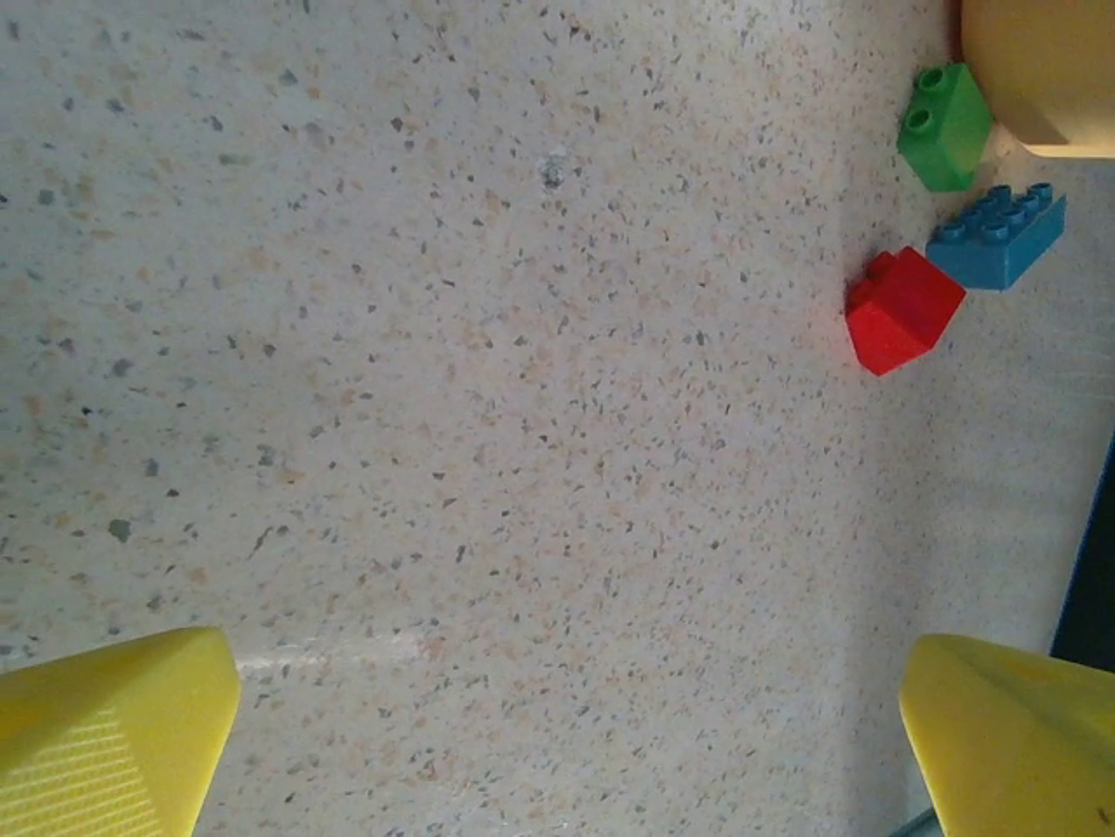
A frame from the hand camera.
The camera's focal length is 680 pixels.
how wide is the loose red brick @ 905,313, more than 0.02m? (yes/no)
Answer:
yes
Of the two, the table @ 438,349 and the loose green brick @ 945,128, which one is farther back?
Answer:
the loose green brick
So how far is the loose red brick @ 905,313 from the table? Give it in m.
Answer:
0.180m
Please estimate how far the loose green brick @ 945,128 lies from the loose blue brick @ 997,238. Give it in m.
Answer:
0.053m
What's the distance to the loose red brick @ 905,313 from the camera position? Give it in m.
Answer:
0.244m
